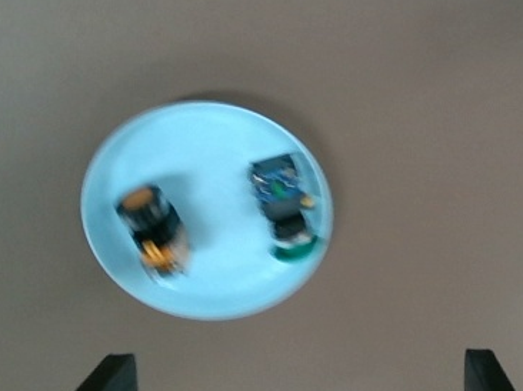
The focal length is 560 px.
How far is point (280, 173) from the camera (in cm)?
40.8
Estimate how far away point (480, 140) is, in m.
0.44
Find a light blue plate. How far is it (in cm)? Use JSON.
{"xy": [193, 150], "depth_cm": 41.7}
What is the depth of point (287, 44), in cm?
39.8
